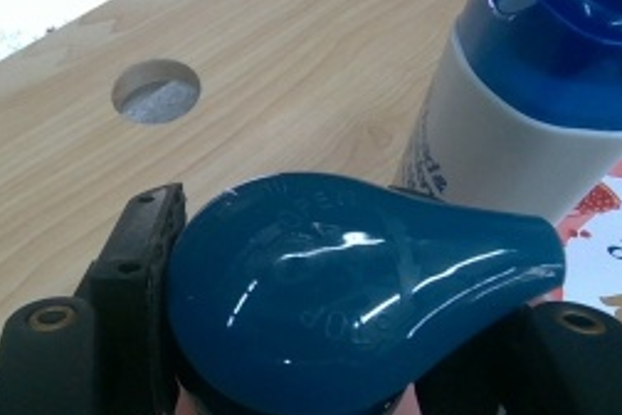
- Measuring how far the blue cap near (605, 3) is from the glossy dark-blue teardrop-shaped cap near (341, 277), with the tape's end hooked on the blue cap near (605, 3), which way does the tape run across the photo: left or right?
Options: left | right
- left
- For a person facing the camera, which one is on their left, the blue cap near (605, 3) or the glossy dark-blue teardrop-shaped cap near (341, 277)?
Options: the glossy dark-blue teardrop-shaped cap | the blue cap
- the blue cap
